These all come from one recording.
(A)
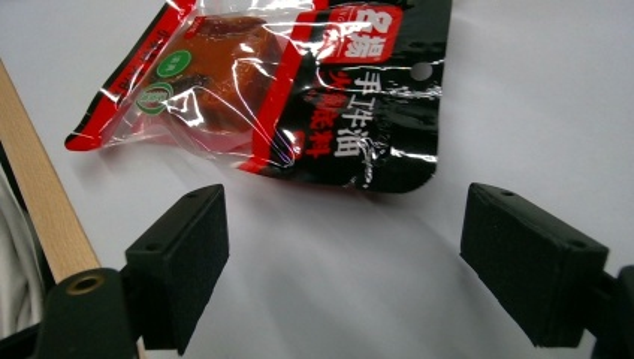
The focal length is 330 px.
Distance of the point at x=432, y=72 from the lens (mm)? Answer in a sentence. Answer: It's about 131 mm away.
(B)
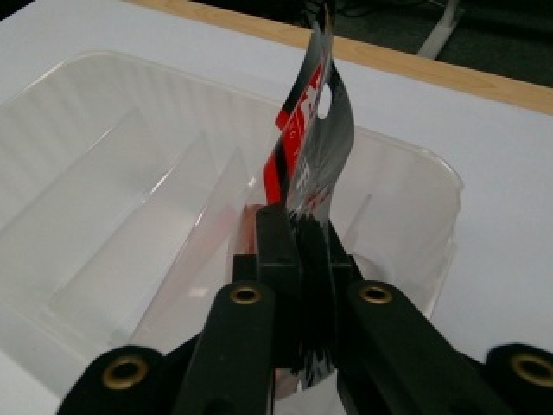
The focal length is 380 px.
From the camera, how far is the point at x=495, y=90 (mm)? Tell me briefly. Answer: Roughly 356 mm.
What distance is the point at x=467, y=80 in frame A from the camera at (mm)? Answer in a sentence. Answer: I'd say 148 mm.
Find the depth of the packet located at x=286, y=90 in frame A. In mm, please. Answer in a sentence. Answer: It's roughly 138 mm from the lens.
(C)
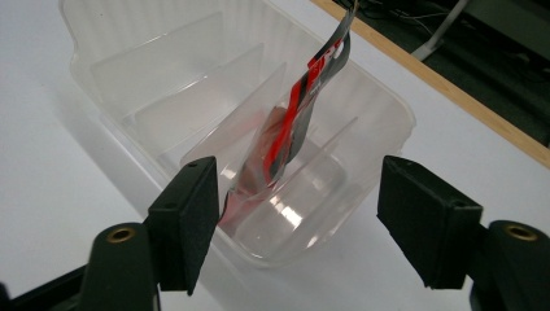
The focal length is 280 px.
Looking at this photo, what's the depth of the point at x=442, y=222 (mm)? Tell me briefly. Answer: Depth: 68 mm.
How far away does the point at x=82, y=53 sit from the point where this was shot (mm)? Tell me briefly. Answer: Maybe 217 mm.
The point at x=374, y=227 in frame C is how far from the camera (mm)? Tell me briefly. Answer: Roughly 247 mm from the viewpoint.
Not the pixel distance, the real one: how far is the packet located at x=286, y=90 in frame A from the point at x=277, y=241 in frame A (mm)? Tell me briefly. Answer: Around 63 mm, point to point.
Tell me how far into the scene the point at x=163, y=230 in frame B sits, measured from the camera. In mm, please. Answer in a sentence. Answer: Its depth is about 222 mm.
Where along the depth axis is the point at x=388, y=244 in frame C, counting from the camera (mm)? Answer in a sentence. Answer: Its depth is about 241 mm.
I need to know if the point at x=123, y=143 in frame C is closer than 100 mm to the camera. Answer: No.
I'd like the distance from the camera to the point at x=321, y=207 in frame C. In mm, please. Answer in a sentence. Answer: Its depth is about 247 mm.
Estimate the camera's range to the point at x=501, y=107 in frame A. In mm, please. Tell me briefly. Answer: Depth: 138 mm.
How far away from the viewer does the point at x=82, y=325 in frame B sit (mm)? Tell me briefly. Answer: Depth: 193 mm.
